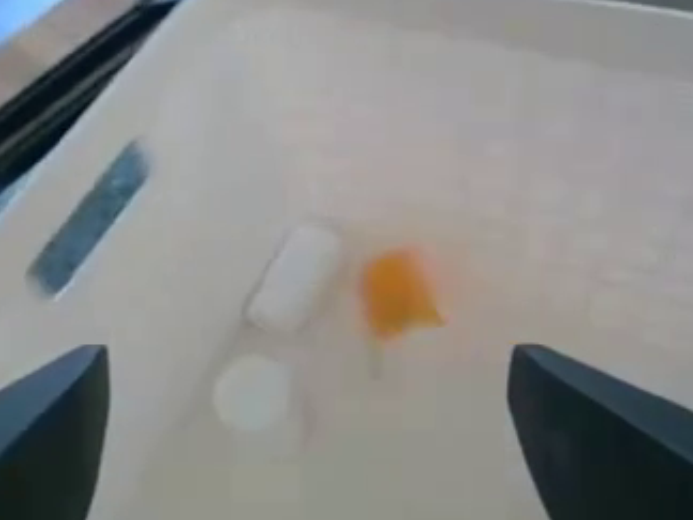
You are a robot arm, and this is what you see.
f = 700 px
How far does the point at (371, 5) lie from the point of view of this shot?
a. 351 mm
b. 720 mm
a

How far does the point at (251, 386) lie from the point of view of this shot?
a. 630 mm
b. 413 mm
b

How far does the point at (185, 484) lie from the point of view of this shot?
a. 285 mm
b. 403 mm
b

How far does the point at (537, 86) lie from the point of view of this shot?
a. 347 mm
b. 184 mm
a

